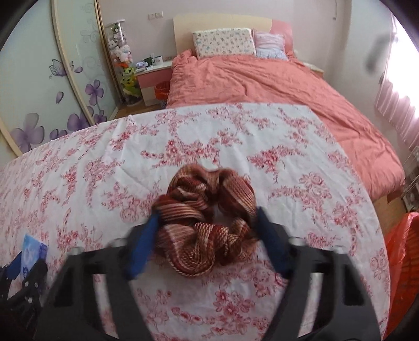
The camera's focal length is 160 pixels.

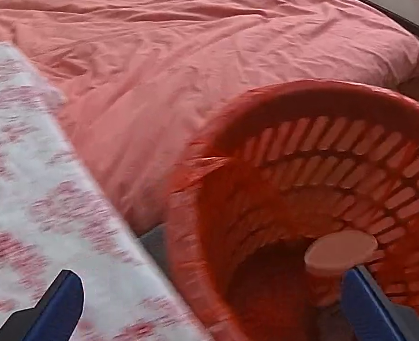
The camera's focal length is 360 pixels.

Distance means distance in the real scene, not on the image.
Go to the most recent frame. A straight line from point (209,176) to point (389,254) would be ten inches long.
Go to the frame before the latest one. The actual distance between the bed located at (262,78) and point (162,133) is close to forty-three inches.
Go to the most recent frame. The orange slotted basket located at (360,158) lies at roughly thirteen inches from the camera.
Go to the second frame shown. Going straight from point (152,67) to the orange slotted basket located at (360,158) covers twenty-one inches.
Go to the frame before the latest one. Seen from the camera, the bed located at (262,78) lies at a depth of thirty-nine inches.
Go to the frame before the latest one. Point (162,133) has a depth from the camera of eight inches.
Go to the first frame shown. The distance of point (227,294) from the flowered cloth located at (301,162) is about six inches.
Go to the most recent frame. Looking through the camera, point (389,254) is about fourteen inches away.
